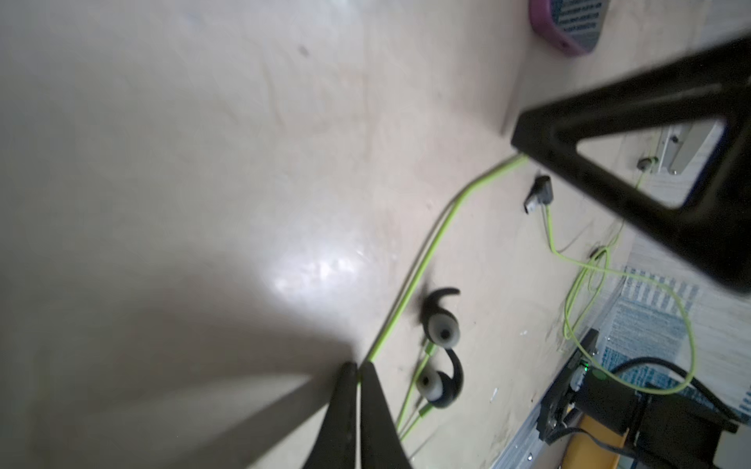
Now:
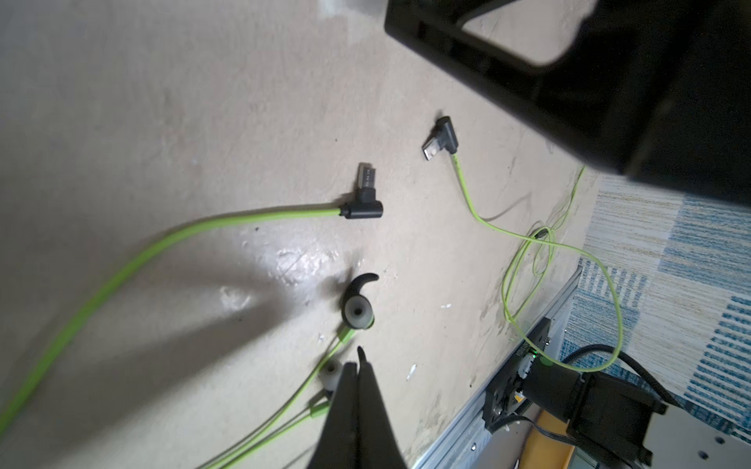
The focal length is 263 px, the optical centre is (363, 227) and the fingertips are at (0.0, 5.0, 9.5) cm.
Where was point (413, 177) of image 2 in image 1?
[515, 230]
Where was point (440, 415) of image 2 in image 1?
[508, 429]
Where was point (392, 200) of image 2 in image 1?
[498, 252]
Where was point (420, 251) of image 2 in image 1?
[511, 290]
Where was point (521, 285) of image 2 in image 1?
[578, 302]
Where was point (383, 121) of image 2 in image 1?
[501, 190]
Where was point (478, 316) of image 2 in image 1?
[544, 337]
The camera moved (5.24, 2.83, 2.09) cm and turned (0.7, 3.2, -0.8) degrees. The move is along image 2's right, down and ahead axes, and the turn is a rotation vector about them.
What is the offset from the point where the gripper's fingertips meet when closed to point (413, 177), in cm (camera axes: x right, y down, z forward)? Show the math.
In image 1: (515, 230)
Lens distortion: small
With the camera's turn undone = (515, 230) rotated by (-0.7, -3.2, 0.8) degrees = (496, 235)
Disparity in x = 496 − 413 = 83 px
Pixels from centre = 496 − 363 = 133 px
Depth = (focal length × move right − pixels from centre × move ahead) / disparity = (263 × 5.24 − 133 × 2.09) / 83 = (1378.12 − 277.97) / 83 = 1100.15 / 83 = 13.3 cm
Right of the camera = (x − centre x) × depth / focal length = (413 − 363) × 13.3 / 263 = 2.5 cm
Down from the camera = (y − centre y) × depth / focal length = (177 − 227) × 13.3 / 263 = -2.5 cm
From the fingertips = (right, down, depth) − fingertips = (2.5, -2.5, 13.3) − (0.0, 5.0, 9.5) = (2.5, -7.5, 3.8) cm
Between the fingers? no
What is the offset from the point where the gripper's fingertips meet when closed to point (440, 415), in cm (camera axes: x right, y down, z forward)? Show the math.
In image 1: (508, 429)
Lens distortion: small
With the camera's turn undone = (508, 429) rotated by (-0.7, -3.2, 0.8) degrees = (488, 430)
Disparity in x = 488 − 440 = 48 px
Pixels from centre = 488 − 363 = 125 px
Depth = (focal length × move right − pixels from centre × move ahead) / disparity = (263 × 5.24 − 125 × 2.09) / 48 = (1378.12 − 261.25) / 48 = 1116.87 / 48 = 23.3 cm
Right of the camera ≈ 6.9 cm
Down from the camera ≈ 15.7 cm
From the fingertips = (right, down, depth) − fingertips = (6.9, 15.7, 23.3) − (0.0, 5.0, 9.5) = (6.9, 10.7, 13.8) cm
Between the fingers? no
